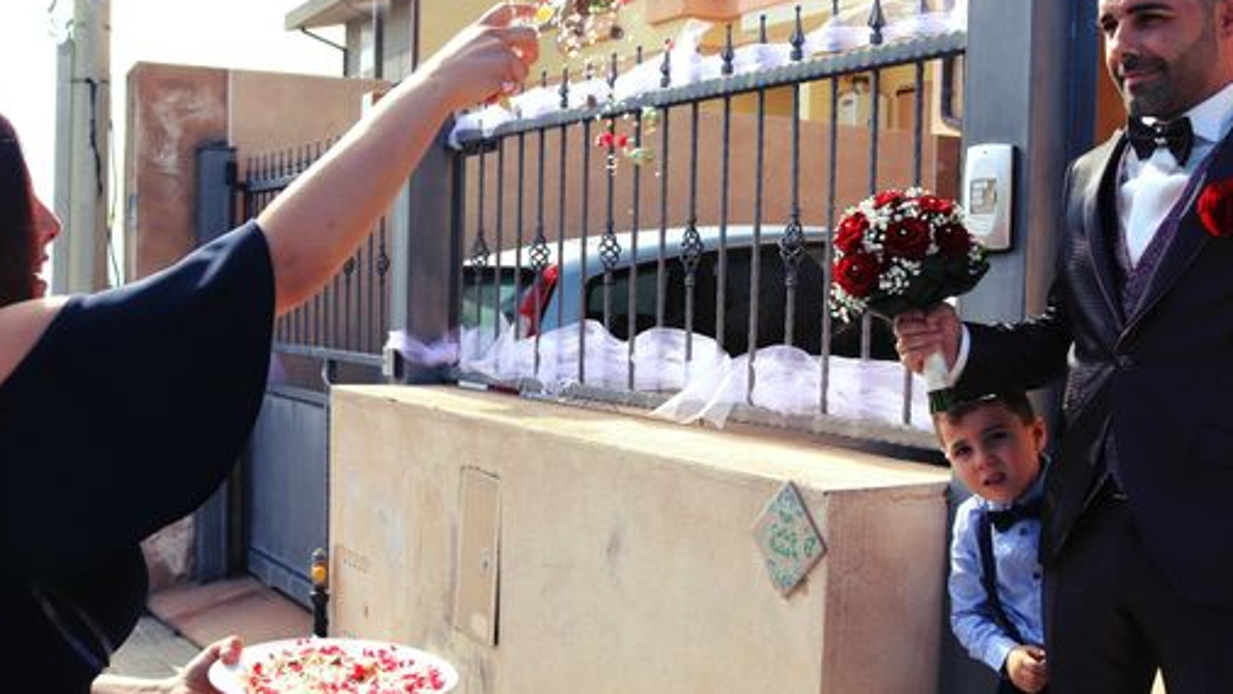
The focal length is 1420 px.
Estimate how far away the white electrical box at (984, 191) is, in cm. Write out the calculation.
Opposite edges: (988, 142), (986, 250)
Actual size ≈ 23.3 cm
Size in pixels = √((988 − 986)² + (250 − 142)²) = 108 px
Distance from the camera = focal length × actual size ÷ size in pixels = 1420 × 23.3 ÷ 108 = 306.4 cm
